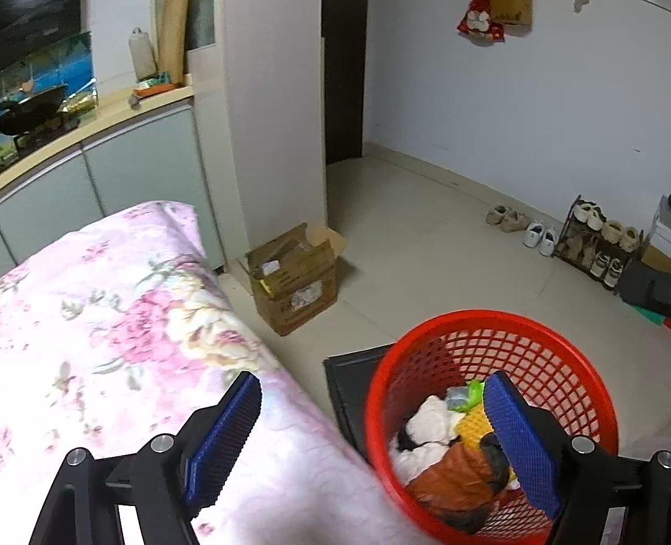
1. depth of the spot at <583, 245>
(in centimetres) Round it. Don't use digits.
One hundred twenty-six centimetres.
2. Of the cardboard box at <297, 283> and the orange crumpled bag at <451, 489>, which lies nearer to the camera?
The orange crumpled bag.
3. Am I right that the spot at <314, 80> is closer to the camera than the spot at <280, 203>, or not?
Yes.
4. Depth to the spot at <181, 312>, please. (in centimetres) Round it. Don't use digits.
Twenty-six centimetres.
